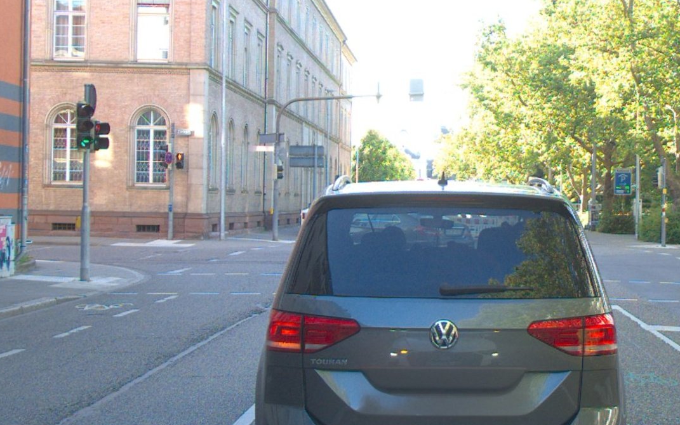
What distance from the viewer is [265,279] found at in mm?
20373

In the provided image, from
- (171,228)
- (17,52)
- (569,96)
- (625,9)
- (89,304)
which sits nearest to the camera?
(89,304)

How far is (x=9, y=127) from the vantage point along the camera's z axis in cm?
1998

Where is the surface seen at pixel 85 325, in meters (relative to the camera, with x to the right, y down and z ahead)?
(-3.16, 1.34, 13.25)

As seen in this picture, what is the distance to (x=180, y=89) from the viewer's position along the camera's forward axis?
3758 cm

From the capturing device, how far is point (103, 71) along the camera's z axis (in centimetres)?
3781

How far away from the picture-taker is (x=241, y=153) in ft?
144

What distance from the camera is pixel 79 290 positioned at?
1824cm

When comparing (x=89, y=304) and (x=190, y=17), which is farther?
(x=190, y=17)

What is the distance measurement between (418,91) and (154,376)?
105ft

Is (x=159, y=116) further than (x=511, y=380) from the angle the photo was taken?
Yes

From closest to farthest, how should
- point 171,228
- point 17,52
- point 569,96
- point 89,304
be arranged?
point 89,304, point 17,52, point 171,228, point 569,96

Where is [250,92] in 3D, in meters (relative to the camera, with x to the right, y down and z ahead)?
(-3.86, -4.96, 45.19)

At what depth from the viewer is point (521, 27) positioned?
66835 mm

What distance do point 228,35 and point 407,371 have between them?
3785cm

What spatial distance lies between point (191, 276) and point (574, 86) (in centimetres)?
4098

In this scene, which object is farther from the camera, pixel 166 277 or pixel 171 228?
pixel 171 228

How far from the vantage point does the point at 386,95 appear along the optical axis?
40336mm

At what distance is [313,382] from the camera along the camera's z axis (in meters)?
4.50

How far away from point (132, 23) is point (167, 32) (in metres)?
1.27

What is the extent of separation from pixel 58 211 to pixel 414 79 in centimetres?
1407

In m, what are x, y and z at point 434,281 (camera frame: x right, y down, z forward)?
(0.41, 0.29, 4.45)

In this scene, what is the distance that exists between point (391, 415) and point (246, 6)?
4171 centimetres
